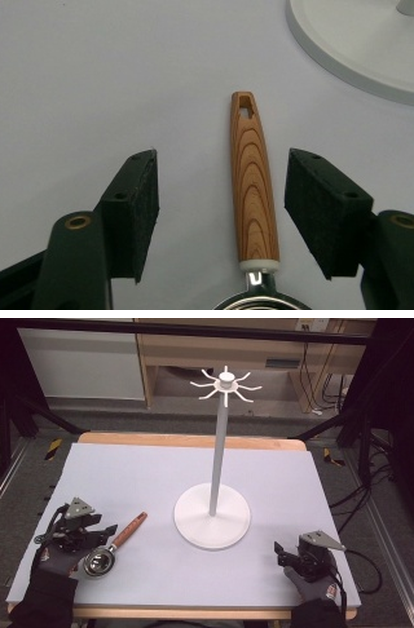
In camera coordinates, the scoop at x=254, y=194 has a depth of 149 mm.
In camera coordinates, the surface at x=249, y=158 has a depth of 161 mm.
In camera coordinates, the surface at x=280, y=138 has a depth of 188 mm.
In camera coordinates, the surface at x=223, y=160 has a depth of 178 mm.
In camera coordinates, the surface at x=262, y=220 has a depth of 142 mm.
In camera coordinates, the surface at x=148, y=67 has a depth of 216 mm.
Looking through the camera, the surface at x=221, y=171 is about 174 mm away.
